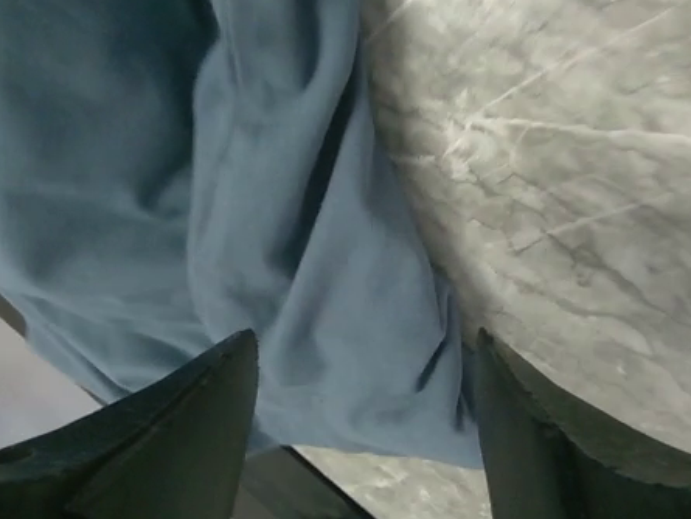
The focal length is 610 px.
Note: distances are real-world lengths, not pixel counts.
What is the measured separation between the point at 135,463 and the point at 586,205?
0.427 feet

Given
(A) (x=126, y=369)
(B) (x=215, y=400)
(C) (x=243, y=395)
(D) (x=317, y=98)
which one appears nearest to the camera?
(B) (x=215, y=400)

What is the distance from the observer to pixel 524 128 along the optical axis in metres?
0.161

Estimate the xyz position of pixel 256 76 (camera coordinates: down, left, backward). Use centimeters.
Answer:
(-4.8, 2.3, -16.4)

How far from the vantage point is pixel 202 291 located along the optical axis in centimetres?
20.7

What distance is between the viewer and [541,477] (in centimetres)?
8.1

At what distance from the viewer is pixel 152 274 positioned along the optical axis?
0.738ft

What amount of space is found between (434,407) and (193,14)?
5.76 inches

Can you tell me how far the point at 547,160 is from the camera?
162 mm

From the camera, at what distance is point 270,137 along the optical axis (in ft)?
0.568

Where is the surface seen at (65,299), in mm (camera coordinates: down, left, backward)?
(14, 98, -221)

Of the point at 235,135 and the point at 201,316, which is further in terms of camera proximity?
the point at 201,316

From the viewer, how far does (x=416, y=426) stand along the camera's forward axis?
0.213 m

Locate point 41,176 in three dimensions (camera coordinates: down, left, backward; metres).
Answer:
(-0.025, 0.092, -0.190)

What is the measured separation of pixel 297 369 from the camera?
22.0cm

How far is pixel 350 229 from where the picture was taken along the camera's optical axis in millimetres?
184

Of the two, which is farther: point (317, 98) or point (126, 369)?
point (126, 369)

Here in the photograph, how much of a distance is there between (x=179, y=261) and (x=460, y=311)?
0.336ft

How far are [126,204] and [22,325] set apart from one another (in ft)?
0.854

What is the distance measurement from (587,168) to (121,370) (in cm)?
24.0

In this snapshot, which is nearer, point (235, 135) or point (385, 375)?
point (235, 135)

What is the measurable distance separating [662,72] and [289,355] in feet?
0.470

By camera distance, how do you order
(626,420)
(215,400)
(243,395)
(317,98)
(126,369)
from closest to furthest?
(215,400) → (243,395) → (317,98) → (626,420) → (126,369)
